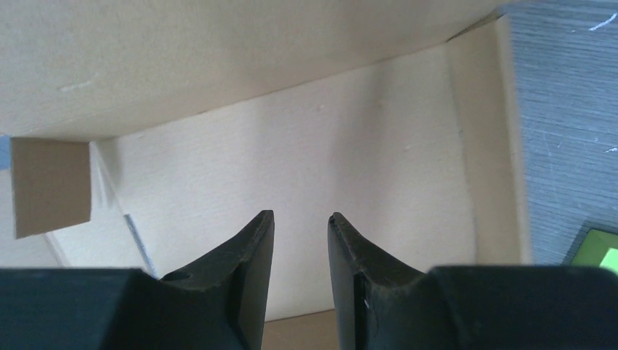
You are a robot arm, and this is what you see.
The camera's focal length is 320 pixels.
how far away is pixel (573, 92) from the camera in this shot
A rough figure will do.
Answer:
about 19 cm
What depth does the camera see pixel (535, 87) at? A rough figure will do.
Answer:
about 19 cm
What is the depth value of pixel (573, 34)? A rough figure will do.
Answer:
about 18 cm
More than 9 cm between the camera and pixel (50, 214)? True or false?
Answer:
true
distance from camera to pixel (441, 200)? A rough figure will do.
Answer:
about 23 cm
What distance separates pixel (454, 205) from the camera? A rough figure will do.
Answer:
about 23 cm
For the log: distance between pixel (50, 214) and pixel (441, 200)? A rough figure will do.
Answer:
about 26 cm
